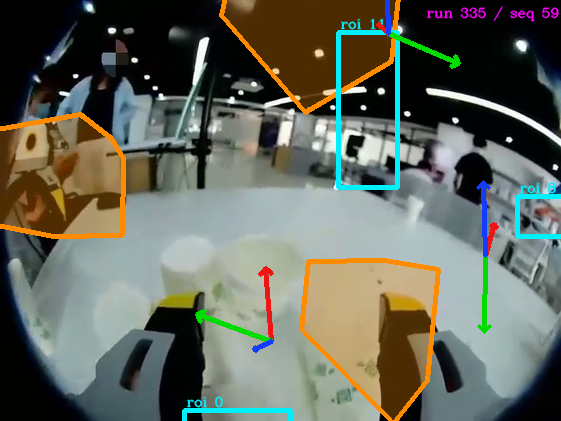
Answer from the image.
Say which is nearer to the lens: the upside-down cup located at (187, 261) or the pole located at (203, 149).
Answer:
the upside-down cup
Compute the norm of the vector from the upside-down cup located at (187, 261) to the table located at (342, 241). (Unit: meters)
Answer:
about 0.318 m
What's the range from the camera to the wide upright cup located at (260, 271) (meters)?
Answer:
about 0.142 m
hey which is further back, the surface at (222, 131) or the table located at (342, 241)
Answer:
the surface at (222, 131)
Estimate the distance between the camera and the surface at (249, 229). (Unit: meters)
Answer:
about 0.364 m
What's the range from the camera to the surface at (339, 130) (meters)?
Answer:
about 5.025 m
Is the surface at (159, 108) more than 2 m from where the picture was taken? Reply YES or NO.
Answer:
YES
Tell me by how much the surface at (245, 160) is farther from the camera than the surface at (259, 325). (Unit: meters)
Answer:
about 4.992 m
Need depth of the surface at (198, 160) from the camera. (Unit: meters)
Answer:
about 0.611 m
